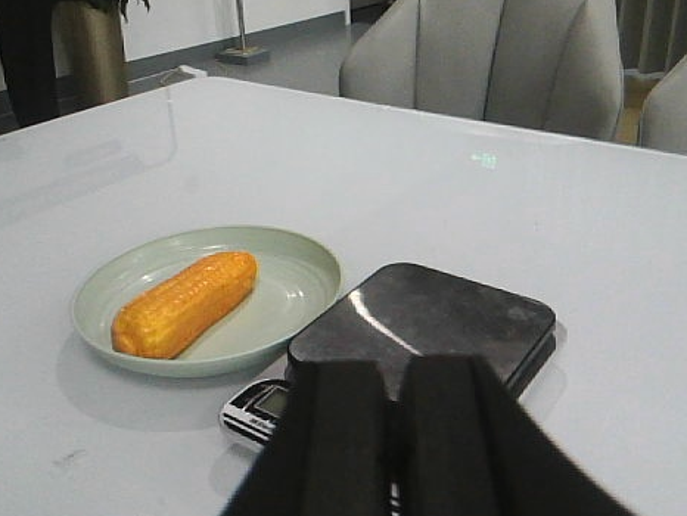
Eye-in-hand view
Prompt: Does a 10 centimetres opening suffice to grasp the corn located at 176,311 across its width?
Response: Yes

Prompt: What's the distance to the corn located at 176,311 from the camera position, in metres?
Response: 0.49 metres

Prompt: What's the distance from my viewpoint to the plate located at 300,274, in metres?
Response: 0.59 metres

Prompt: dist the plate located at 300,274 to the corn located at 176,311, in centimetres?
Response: 12 centimetres

